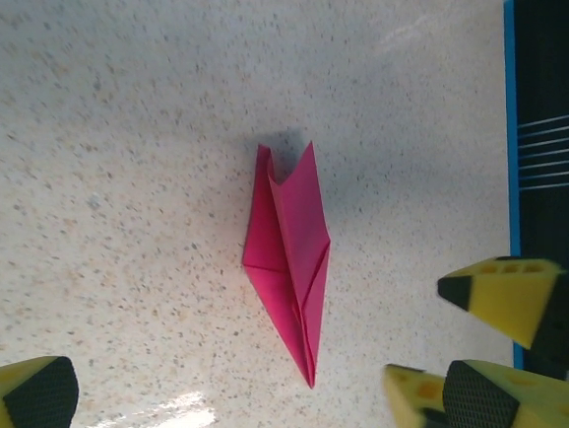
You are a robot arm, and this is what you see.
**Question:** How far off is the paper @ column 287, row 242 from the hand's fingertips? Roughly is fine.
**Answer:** 19cm

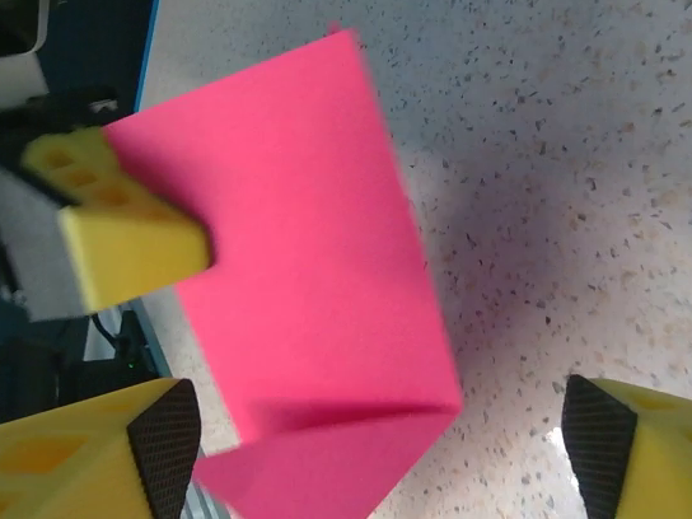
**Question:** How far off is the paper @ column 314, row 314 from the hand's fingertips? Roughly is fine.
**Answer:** 5cm

